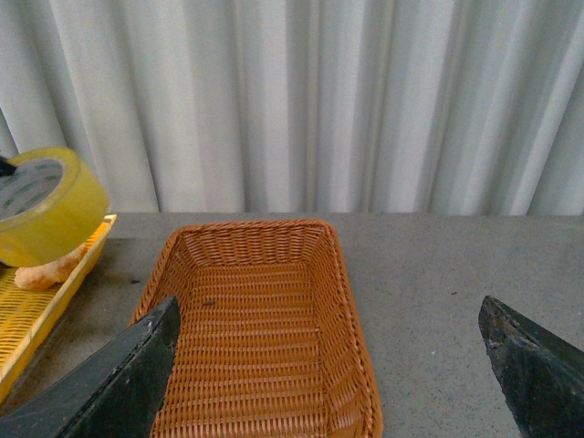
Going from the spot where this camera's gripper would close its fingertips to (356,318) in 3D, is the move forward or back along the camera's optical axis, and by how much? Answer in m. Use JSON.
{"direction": "forward", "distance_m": 0.286}

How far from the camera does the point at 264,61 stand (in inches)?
23.48

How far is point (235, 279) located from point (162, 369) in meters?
0.444

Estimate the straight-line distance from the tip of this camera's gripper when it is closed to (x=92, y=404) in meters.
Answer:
0.058

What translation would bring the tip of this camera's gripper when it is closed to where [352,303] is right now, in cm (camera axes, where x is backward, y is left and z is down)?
(-30.7, -5.9, 6.7)

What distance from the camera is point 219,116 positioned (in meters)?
0.634

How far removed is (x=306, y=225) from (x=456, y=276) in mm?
241

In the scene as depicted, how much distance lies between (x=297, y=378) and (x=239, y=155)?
1.429 feet

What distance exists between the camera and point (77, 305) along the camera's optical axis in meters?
0.503

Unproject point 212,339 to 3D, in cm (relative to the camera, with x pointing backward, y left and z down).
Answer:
(-43.1, 9.6, 13.8)

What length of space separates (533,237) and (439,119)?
26.9 centimetres

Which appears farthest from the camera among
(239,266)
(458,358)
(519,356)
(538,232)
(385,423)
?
(538,232)

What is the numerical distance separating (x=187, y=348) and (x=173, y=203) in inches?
15.00

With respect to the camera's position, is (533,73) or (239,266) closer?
(239,266)

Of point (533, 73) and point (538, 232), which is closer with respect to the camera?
point (533, 73)

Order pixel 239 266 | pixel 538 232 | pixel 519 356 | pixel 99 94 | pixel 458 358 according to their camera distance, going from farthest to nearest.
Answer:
pixel 538 232 → pixel 99 94 → pixel 239 266 → pixel 458 358 → pixel 519 356

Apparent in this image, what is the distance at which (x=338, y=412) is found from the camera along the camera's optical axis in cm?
34.0

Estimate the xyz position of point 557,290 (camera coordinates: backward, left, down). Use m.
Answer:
(-0.519, -0.381, 0.097)

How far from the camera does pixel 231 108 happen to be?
636 millimetres

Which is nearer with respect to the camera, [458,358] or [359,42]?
[458,358]

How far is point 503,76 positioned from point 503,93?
0.029m

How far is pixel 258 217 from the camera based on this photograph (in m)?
0.715

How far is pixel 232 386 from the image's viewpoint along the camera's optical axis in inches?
14.79

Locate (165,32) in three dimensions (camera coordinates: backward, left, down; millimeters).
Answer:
(-561, 198, -298)

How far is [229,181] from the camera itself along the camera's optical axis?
70.1cm

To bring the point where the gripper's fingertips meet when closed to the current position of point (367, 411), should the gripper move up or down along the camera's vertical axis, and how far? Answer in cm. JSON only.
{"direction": "down", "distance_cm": 13.3}

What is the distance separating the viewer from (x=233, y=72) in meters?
0.611
